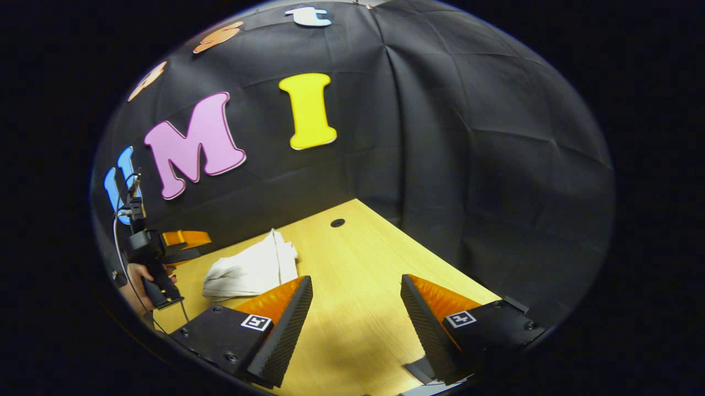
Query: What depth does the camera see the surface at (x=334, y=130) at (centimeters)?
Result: 57.6 centimeters.
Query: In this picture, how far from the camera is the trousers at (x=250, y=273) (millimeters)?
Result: 397 millimeters.
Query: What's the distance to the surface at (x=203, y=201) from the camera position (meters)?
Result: 0.454 meters.
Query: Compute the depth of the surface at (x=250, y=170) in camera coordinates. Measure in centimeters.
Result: 50.5 centimeters.
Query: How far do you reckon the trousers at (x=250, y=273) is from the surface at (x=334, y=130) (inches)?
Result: 23.2 inches.
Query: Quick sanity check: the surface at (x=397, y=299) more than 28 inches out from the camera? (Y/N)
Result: N.
